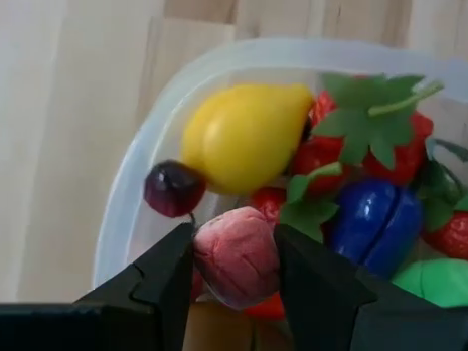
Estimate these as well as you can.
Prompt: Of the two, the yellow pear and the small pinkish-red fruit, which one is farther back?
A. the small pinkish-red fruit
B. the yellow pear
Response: B

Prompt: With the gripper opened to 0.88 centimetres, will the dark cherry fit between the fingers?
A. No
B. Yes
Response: A

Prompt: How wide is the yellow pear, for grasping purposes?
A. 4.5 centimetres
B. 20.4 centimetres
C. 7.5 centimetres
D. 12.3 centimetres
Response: A

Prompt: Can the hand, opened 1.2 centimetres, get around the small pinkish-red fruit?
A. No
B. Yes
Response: A

